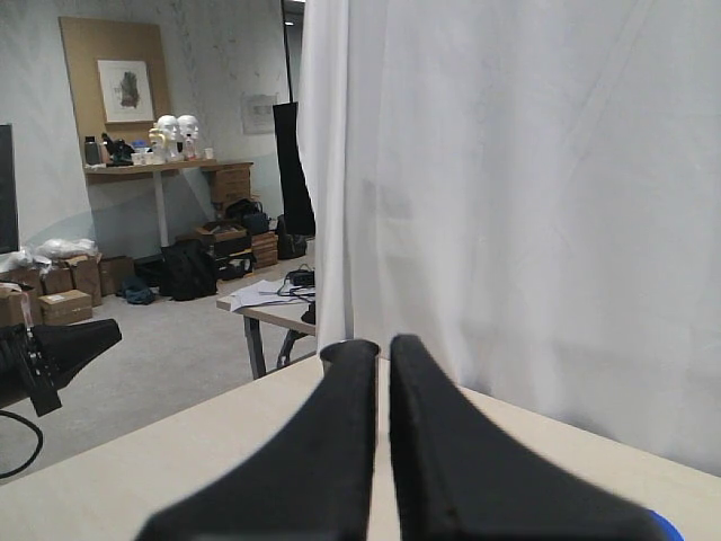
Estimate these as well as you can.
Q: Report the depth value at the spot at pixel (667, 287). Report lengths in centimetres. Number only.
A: 71.5
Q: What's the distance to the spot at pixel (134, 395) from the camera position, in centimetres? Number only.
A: 268.4
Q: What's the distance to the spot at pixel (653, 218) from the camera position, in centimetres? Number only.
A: 71.0
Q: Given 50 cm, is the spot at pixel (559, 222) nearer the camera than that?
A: no
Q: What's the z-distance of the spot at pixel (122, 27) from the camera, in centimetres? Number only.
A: 419.7
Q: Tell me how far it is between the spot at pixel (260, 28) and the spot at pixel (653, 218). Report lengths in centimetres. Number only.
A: 480.7
